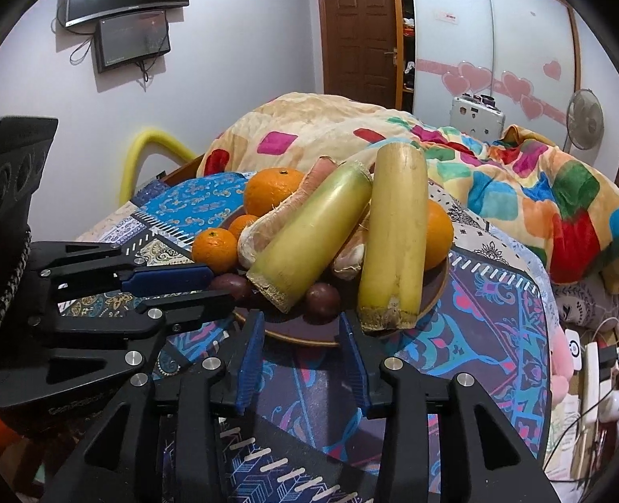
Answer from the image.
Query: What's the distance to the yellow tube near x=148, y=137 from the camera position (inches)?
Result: Looks like 37.7in.
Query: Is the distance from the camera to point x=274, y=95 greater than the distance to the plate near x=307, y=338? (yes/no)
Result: yes
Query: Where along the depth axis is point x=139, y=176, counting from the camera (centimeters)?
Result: Its depth is about 102.2cm.
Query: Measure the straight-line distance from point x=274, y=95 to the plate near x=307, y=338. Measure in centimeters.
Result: About 219.3cm.
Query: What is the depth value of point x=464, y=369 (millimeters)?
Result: The depth is 121mm.
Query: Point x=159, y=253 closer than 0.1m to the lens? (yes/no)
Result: no
